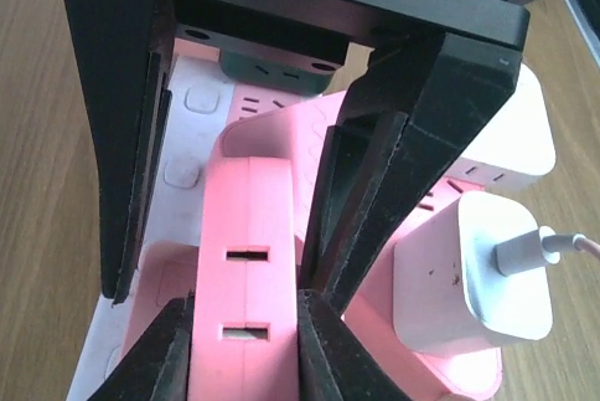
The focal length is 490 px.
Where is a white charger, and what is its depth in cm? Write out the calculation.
Location: (456, 306)
Edge pixels: (454, 203), (478, 351)
Apparent size = sqrt((478 - 454)**2 + (351 - 203)**2) = 150 px
Real size ~ 4.5 cm
Depth = focal length * real size / apparent size = 490 * 4.5 / 150 = 14.7 cm
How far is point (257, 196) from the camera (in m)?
0.09
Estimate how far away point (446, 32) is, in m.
0.10
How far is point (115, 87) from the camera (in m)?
0.10
